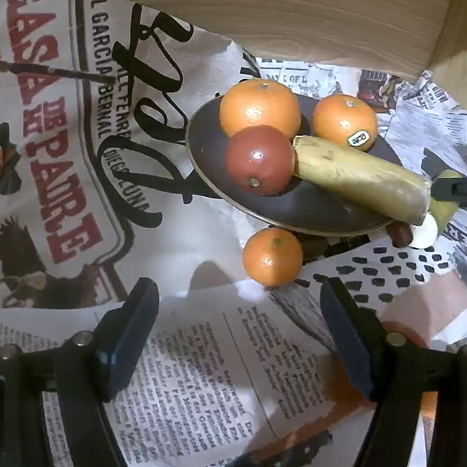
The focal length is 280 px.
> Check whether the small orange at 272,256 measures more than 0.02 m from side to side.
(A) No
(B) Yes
B
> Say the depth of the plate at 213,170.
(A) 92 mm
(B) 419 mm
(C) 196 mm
C
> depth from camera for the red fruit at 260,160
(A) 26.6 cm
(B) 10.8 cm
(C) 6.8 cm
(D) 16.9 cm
D
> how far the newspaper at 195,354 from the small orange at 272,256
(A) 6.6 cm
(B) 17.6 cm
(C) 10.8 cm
A
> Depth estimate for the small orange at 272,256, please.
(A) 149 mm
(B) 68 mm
A
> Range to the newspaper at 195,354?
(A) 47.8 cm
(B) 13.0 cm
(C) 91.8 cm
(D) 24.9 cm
B
